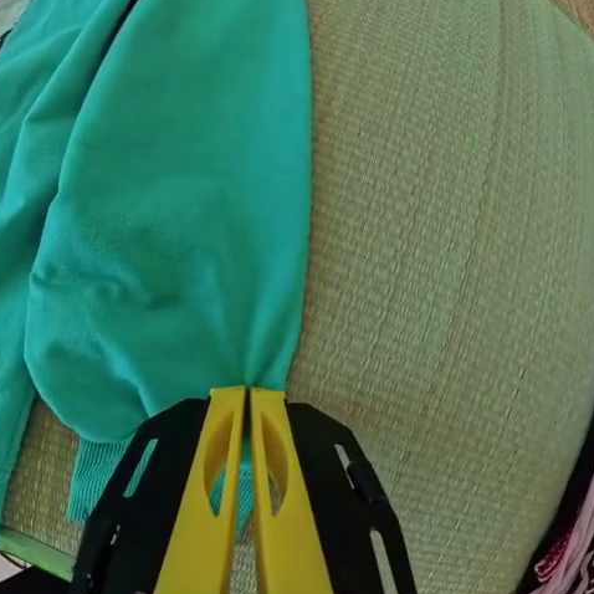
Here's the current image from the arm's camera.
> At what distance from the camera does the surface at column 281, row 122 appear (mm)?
216 millimetres
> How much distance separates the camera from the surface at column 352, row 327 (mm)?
221 millimetres
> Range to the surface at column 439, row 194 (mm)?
241 millimetres
